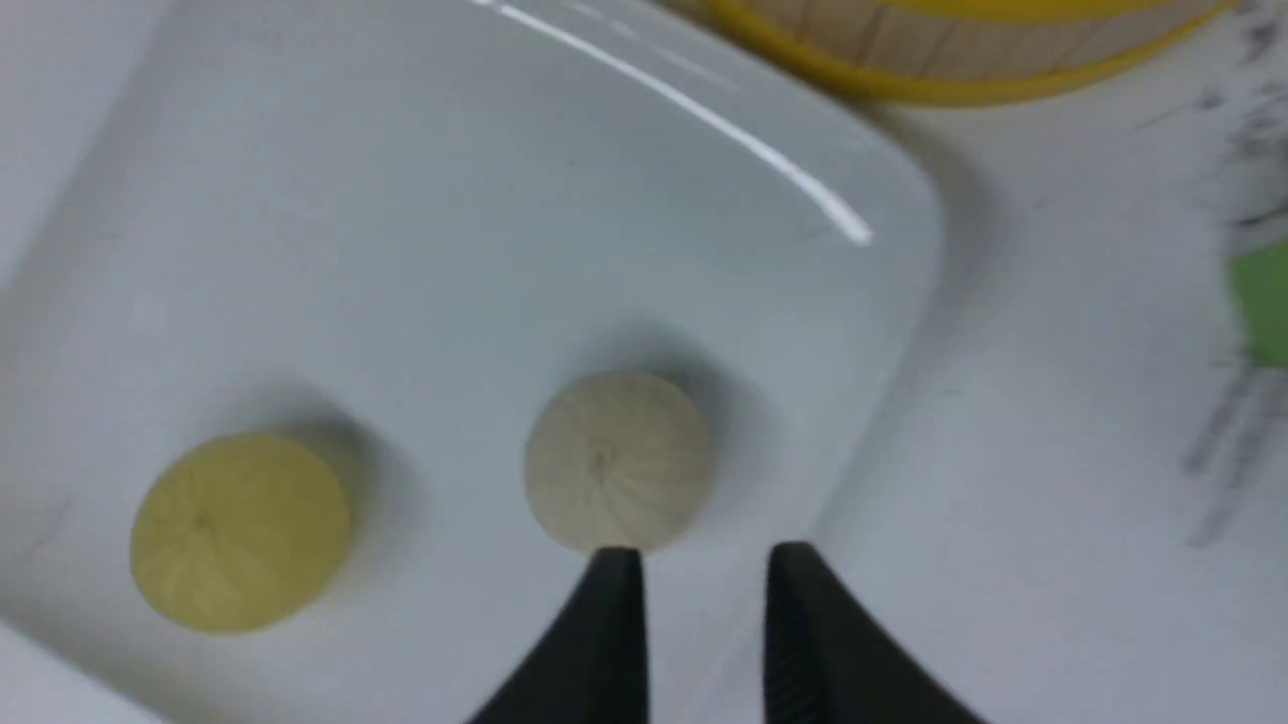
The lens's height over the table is 26.9 centimeters.
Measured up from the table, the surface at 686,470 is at 3.8 centimeters.
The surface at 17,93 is 0.0 centimeters above the table.
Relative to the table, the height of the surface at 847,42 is 4.1 centimeters.
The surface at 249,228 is 0.0 centimeters above the table.
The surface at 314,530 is 3.0 centimeters above the table.
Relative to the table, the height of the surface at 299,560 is 3.4 centimeters.
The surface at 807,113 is 1.6 centimeters above the table.
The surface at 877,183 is 1.6 centimeters above the table.
